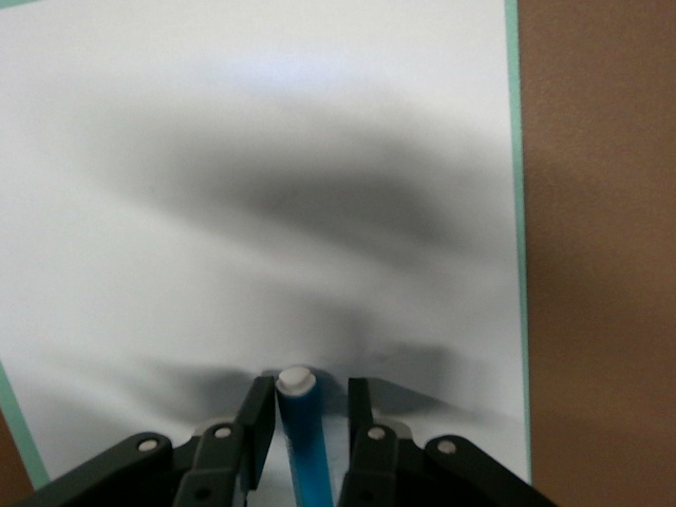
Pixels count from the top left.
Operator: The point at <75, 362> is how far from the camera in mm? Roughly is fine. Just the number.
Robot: 168
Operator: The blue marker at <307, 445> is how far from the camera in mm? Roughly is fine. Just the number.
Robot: 156
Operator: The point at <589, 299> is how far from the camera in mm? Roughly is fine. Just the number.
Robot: 151
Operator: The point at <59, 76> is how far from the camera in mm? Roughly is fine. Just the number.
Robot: 138
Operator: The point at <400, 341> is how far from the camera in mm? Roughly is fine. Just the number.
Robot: 158
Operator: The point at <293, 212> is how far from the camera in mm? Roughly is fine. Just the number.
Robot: 147
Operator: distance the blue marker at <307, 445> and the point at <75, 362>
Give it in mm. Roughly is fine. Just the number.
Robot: 102
